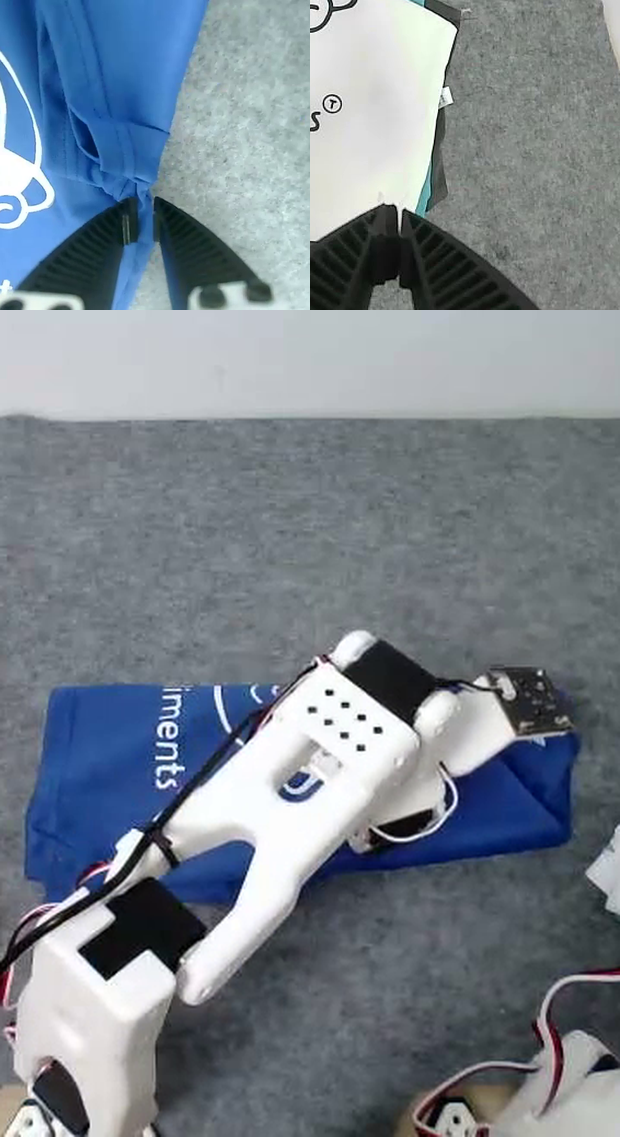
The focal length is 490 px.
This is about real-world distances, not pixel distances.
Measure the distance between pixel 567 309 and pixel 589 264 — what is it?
0.146 feet

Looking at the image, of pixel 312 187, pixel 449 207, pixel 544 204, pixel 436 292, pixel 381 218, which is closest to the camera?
pixel 436 292

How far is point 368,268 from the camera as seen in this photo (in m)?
0.116

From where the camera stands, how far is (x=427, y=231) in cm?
12.4

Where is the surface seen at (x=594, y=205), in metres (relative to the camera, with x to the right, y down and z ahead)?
(0.115, 0.045, 0.452)

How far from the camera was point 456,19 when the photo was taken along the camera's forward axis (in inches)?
15.05

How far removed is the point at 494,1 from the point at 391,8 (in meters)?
0.148

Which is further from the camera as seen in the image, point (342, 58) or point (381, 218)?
point (342, 58)

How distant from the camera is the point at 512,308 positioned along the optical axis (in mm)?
97

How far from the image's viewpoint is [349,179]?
11.56 inches

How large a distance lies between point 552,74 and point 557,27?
49 millimetres

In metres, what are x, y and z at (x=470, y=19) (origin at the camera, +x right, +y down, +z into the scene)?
(0.005, -0.116, 0.418)

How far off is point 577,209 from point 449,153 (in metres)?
0.133

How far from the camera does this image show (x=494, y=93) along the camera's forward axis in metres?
0.417

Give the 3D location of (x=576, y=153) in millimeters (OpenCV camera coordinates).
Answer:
(100, -1, 453)

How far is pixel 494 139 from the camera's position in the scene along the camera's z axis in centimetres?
41.0

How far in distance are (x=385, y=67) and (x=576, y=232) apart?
0.230 meters

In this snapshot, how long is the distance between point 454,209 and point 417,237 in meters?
0.259

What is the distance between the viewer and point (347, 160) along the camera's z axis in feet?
0.969

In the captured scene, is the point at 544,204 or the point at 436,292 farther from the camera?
the point at 544,204

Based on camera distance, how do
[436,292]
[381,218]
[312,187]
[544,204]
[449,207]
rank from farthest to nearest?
[544,204]
[449,207]
[312,187]
[381,218]
[436,292]

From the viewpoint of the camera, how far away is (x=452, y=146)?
389 mm
